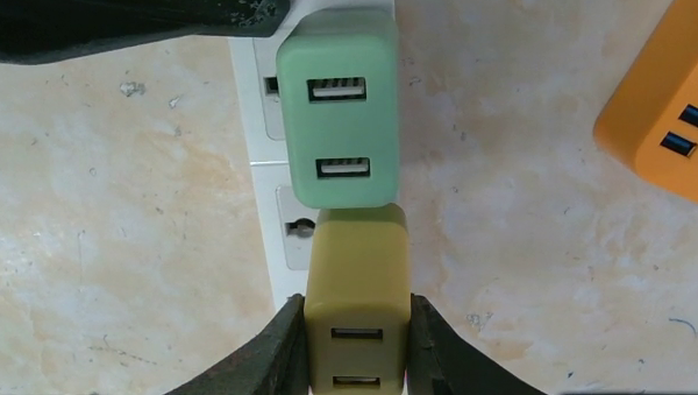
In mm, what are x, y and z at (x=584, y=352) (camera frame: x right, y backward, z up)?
(116, -235, -76)

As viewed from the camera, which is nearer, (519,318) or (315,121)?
(315,121)

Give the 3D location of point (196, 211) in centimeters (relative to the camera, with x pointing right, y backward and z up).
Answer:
(-6.2, -20.9, -0.6)

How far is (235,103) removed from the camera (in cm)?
18.9

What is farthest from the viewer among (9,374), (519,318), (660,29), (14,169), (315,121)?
(9,374)

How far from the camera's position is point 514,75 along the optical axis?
180mm

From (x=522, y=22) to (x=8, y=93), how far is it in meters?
0.185

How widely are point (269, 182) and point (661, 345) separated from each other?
20.3cm

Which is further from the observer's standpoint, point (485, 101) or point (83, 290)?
point (83, 290)

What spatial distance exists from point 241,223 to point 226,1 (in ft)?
0.342

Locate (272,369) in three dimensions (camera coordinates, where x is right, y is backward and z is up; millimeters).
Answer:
(-14, -89, -31)

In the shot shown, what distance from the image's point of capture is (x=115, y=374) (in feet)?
0.823

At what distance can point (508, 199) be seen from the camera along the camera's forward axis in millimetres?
202

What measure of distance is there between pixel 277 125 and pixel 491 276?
11.5 centimetres

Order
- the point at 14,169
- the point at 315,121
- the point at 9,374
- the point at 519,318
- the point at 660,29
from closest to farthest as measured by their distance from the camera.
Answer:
the point at 315,121 < the point at 660,29 < the point at 14,169 < the point at 519,318 < the point at 9,374

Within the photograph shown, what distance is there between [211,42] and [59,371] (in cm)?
18.4

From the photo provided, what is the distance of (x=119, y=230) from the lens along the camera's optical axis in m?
0.215

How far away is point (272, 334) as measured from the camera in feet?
0.347

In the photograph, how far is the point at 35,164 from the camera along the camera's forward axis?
203 mm

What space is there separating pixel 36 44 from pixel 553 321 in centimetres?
21.9

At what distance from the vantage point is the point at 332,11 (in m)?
0.142

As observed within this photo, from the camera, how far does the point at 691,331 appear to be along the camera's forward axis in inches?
8.95

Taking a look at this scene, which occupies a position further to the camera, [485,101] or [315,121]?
[485,101]
